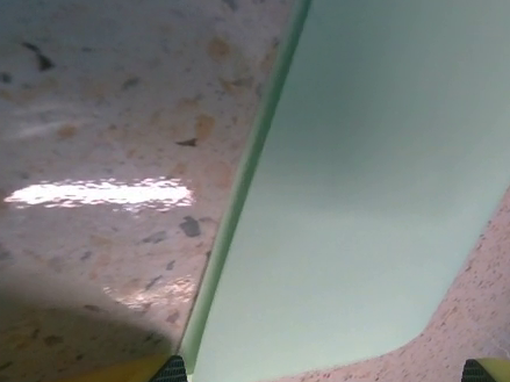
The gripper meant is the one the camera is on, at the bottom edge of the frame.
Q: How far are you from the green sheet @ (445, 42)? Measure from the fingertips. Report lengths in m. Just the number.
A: 0.071
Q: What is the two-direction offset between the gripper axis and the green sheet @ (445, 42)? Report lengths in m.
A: right 0.023 and up 0.062
